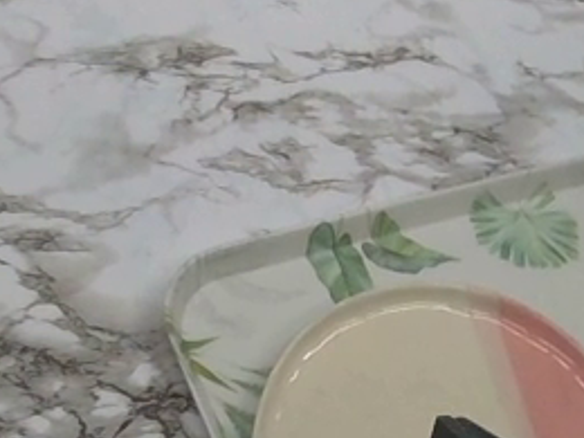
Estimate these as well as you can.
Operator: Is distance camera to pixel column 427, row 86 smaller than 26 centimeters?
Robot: no
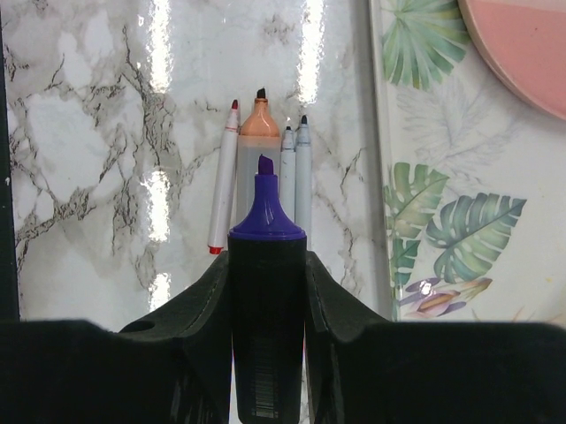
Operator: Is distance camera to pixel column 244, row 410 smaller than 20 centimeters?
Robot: yes
